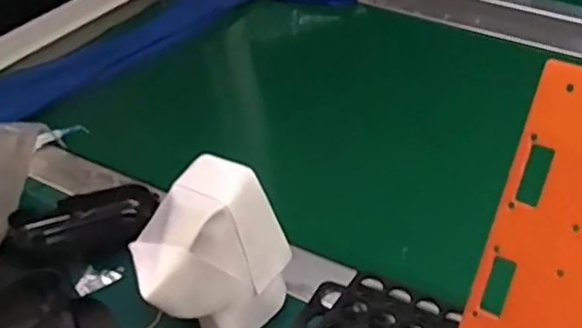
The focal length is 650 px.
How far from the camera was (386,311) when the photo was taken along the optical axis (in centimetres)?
46.5

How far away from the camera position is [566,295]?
0.302 metres

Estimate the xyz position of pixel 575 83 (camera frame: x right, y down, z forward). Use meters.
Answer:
(0.138, -0.040, 0.302)

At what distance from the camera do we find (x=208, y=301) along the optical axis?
1.449 feet

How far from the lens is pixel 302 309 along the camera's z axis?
0.493 meters

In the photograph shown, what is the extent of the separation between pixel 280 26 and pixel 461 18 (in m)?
0.252

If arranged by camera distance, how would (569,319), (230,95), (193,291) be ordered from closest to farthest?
(569,319) → (193,291) → (230,95)

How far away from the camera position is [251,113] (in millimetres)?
973

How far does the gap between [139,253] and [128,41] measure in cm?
44.3

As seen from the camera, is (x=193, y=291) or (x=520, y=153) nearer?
(x=520, y=153)

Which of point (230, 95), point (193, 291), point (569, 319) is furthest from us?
point (230, 95)

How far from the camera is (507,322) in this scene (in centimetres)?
31.5

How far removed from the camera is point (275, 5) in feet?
2.983

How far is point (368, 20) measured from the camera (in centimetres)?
88.8

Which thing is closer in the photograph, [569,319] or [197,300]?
[569,319]

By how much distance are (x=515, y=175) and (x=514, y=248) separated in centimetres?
3.7

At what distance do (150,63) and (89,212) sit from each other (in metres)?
0.282

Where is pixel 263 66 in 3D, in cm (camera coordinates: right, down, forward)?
(-3.4, -13.6, 95.3)

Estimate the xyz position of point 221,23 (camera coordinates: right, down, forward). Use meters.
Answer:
(-0.084, -0.180, 0.887)

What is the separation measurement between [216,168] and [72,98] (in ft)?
1.215

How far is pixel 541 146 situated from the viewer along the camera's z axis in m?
0.312

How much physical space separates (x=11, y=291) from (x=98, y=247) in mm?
88

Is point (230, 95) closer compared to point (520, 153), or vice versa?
point (520, 153)
